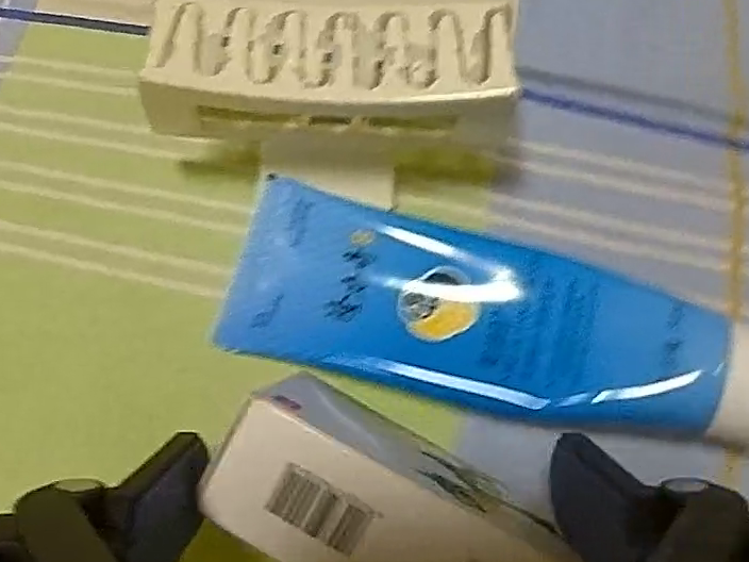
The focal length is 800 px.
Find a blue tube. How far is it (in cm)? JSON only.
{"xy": [415, 304], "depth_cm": 18.7}
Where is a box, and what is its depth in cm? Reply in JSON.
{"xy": [315, 482], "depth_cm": 12.4}
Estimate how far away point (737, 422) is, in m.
0.16
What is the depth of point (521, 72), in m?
0.22
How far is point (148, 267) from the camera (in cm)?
19.4
